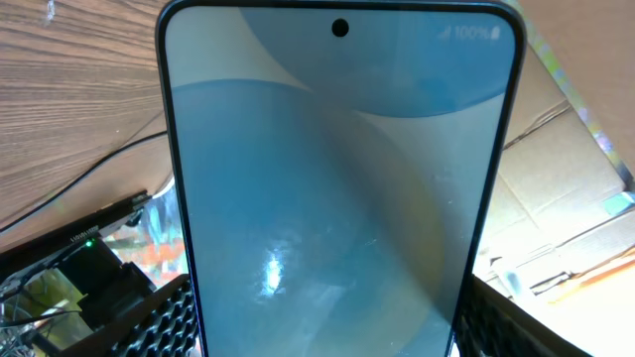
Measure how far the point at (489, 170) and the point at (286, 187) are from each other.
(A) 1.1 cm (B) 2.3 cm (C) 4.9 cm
C
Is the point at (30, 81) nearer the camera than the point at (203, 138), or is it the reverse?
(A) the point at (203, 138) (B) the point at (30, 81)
A
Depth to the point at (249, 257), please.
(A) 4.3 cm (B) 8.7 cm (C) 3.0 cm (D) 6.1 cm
B
